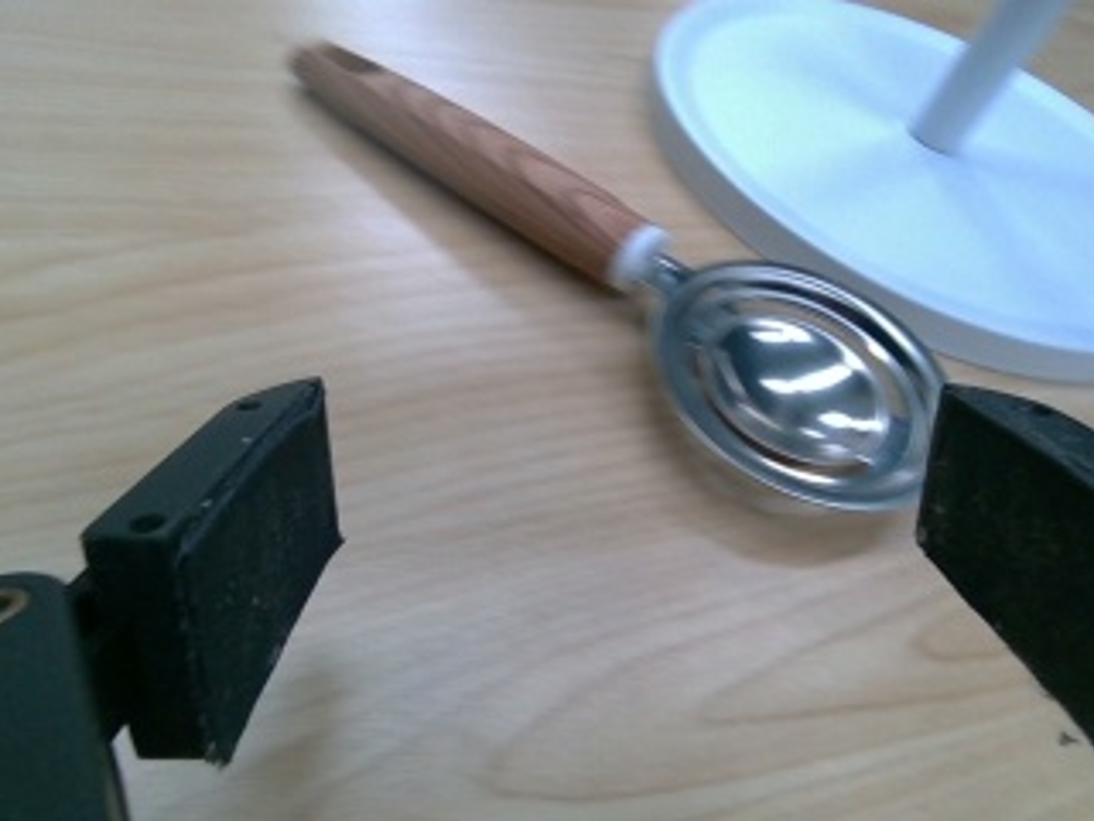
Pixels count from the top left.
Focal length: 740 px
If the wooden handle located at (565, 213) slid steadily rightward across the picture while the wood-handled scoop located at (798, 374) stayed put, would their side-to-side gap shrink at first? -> yes
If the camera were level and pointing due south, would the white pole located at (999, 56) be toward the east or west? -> west
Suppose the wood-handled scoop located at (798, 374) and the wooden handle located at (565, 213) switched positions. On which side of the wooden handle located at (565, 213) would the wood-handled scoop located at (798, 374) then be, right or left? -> left
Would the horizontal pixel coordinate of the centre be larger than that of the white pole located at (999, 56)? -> no
